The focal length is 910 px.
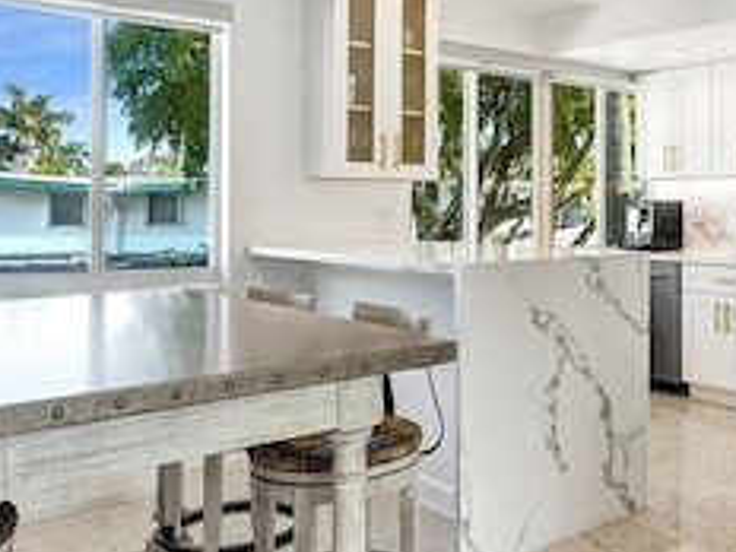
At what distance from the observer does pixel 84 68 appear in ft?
14.8

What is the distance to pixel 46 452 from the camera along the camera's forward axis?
1911 mm

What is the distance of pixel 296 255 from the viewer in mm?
4168

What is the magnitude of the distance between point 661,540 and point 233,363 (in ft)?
6.39

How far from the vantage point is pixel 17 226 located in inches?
174

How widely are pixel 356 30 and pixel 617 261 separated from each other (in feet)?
6.53

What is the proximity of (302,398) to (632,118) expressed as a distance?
15.6ft

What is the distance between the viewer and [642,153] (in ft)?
20.0

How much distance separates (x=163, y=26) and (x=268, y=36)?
48 centimetres

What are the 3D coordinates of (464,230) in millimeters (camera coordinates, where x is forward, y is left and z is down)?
(5783, -642, -297)

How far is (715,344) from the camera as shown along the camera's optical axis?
17.1ft

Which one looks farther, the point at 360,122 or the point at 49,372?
the point at 360,122

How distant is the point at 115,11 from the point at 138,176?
758 millimetres

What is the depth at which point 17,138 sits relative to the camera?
14.4 ft

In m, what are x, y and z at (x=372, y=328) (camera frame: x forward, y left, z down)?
(2.58, -0.04, 0.14)

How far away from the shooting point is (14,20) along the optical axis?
434cm

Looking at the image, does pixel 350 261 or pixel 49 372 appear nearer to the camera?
pixel 49 372

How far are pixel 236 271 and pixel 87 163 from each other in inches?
32.0

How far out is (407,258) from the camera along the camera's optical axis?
11.5 ft

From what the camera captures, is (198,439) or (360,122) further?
(360,122)

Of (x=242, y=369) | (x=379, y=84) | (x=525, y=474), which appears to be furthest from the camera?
(x=379, y=84)

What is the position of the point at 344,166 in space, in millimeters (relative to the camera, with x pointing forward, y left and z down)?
(4740, 81, -562)

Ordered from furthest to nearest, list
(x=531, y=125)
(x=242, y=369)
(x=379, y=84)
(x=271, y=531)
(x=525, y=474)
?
1. (x=531, y=125)
2. (x=379, y=84)
3. (x=525, y=474)
4. (x=271, y=531)
5. (x=242, y=369)
